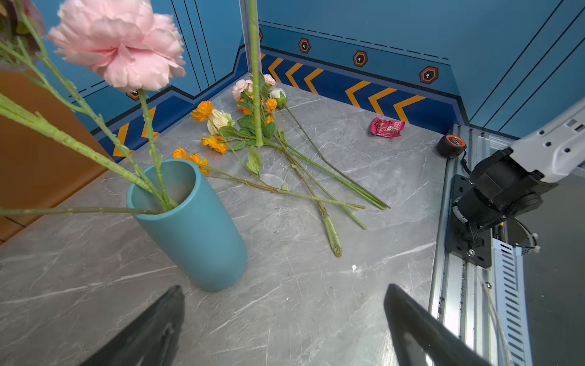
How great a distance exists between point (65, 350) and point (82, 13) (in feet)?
1.38

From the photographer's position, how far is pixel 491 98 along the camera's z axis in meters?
0.54

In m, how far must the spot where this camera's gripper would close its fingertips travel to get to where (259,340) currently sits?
0.28

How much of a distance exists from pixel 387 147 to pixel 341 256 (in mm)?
328

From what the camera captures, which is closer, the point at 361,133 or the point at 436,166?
the point at 436,166

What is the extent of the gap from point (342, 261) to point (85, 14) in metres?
0.41

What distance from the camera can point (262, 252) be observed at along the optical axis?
384 millimetres

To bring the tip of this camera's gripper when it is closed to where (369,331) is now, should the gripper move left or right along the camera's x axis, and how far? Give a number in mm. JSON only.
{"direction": "right", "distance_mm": 130}

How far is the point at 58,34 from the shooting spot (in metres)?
0.13

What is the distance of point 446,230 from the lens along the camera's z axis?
0.41 meters

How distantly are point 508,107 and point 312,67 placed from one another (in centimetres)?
56.1

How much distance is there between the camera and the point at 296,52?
2.420ft

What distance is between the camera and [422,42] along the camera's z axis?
540mm

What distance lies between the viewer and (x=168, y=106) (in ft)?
2.02

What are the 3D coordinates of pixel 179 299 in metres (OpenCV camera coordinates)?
(-0.044, 0.048, 0.087)

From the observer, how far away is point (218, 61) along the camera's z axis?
71.0 centimetres

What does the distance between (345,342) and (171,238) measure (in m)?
0.28

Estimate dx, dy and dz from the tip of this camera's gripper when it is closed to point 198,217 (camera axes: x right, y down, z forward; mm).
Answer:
(-88, -14, 116)

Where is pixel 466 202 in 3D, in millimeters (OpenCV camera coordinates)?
(353, 43, 397)

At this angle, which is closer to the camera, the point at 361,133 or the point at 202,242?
the point at 202,242

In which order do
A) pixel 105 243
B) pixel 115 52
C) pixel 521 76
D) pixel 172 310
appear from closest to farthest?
pixel 172 310 < pixel 115 52 < pixel 105 243 < pixel 521 76

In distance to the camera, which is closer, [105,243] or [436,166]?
[105,243]

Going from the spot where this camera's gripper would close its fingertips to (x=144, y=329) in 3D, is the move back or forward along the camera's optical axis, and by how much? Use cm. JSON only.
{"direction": "back", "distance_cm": 2.7}

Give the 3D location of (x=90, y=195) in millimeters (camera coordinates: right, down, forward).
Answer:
(-435, 35, 460)

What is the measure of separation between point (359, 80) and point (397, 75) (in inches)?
4.42

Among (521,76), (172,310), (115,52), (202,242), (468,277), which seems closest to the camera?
(172,310)

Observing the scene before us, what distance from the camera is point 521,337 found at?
30.9 centimetres
